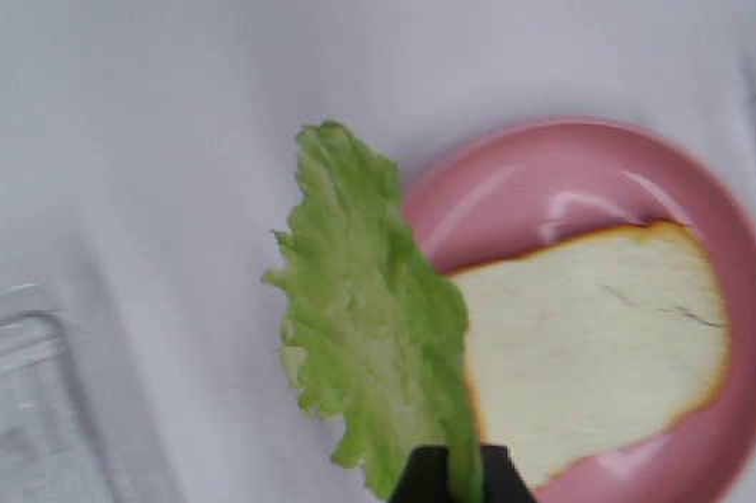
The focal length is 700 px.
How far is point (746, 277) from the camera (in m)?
0.341
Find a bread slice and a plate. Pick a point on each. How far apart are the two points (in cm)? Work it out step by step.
Bread slice: pixel (598, 342), depth ≈ 31.9 cm
Plate: pixel (535, 185), depth ≈ 33.6 cm
Offset across the image ≈ 7.9 cm
Depth offset = 33.6 - 31.9 = 1.7 cm
Straight-line distance = sqrt(offset across the image^2 + depth offset^2) = sqrt(7.9^2 + 1.7^2) = 8.1 cm
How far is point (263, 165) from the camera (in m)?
0.314
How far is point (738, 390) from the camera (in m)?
0.345
